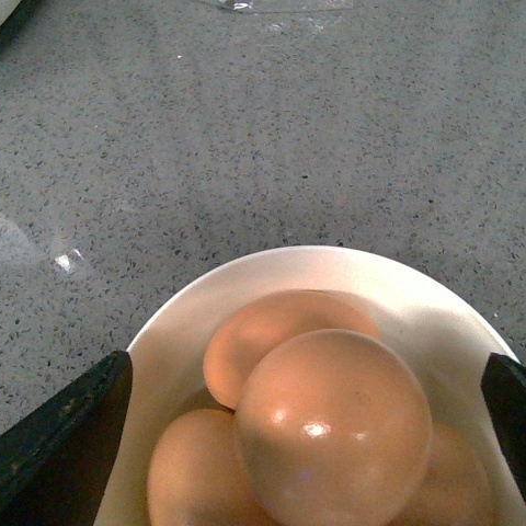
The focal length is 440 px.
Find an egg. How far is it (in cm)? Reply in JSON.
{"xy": [333, 422], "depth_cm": 8.1}
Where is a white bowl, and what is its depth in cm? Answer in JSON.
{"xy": [443, 339], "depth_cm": 13.0}
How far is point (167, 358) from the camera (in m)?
0.13
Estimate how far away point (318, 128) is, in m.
0.23
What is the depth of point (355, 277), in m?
0.14
